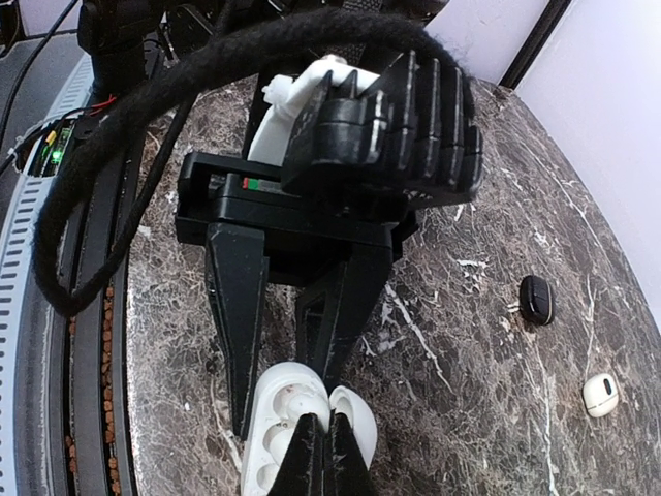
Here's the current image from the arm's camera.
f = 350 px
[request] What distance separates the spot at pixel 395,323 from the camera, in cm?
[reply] 28.1 centimeters or so.
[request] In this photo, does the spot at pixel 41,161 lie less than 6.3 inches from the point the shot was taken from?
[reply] No.
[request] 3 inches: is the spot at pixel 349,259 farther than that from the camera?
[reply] Yes.
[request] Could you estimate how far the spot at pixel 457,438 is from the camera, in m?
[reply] Its depth is about 0.238 meters.
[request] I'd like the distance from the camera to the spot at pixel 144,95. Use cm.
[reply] Close to 4.9 centimeters.
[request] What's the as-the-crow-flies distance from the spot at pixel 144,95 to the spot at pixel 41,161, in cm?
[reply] That's roughly 34.2 centimeters.
